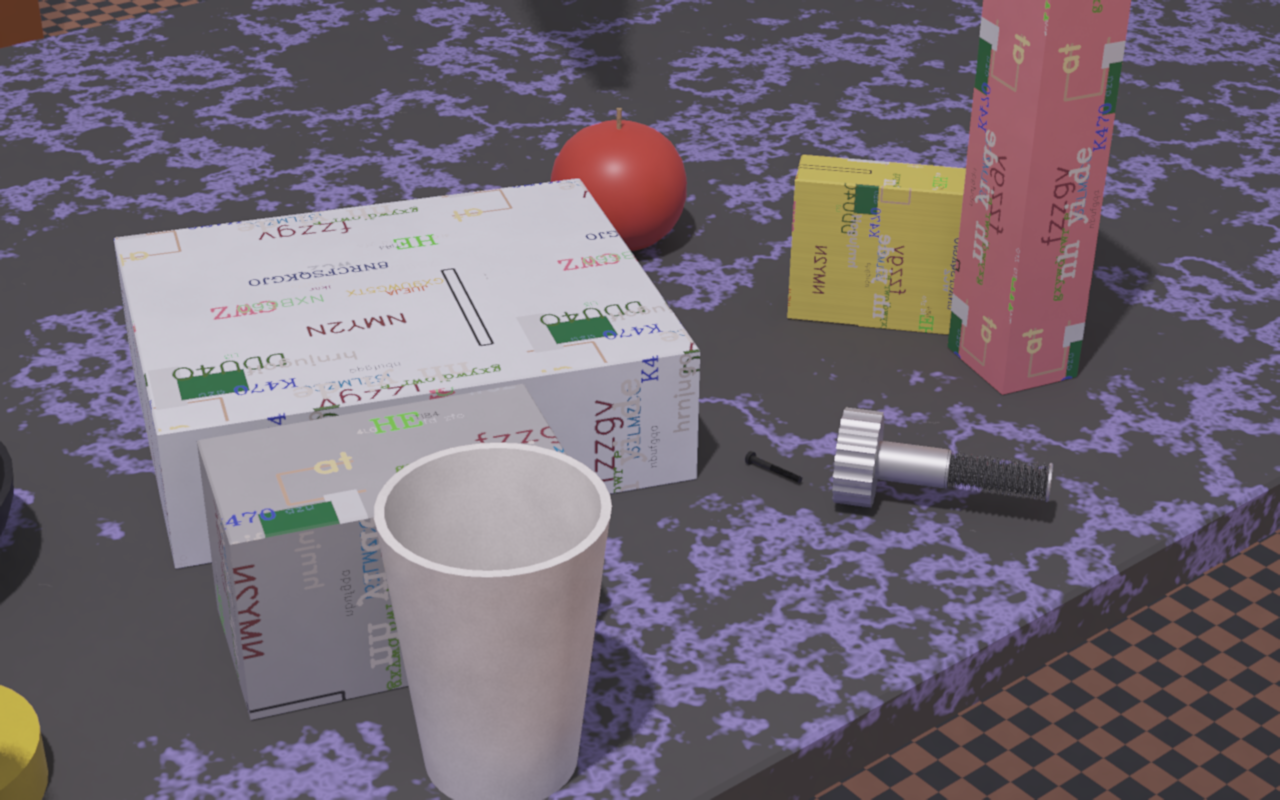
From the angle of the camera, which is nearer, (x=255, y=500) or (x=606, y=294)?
(x=255, y=500)

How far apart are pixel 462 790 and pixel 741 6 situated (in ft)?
2.489

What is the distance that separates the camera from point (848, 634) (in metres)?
0.730

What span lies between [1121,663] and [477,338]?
1.544 metres

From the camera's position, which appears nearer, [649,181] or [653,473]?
[653,473]

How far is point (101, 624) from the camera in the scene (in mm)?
731

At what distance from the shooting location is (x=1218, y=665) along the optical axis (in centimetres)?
218.0

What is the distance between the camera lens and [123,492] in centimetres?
80.5

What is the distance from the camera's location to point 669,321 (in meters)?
0.804

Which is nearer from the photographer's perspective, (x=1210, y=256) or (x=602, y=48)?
(x=1210, y=256)

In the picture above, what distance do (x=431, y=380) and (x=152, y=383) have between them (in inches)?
4.17

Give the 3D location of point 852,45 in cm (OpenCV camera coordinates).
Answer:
(13.2, -22.0, 123.4)

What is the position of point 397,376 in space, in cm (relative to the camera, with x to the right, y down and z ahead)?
(-9.3, -0.9, 76.4)

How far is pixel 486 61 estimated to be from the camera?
1206 millimetres

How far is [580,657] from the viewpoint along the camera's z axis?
2.065 ft

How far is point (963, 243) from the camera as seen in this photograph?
0.880 metres

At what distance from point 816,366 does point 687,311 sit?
0.250ft
